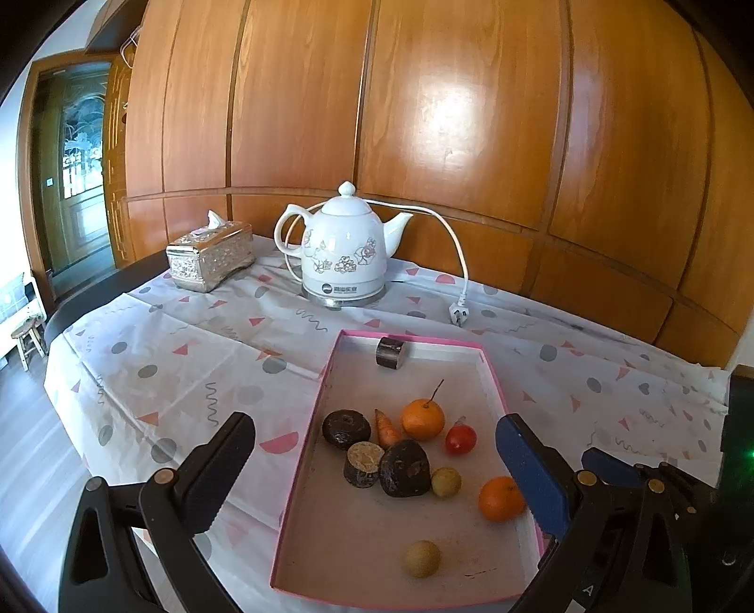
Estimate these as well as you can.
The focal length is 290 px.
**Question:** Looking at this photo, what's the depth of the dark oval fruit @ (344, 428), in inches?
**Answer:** 9.4 inches

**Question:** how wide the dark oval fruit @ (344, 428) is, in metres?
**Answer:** 0.041 metres

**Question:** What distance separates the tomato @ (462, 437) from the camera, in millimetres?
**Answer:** 240 millimetres

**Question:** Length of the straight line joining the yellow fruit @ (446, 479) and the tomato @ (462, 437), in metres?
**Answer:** 0.048 metres

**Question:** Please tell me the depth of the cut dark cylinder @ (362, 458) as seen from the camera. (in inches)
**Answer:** 8.5 inches

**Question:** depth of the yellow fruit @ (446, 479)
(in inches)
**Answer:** 8.0 inches

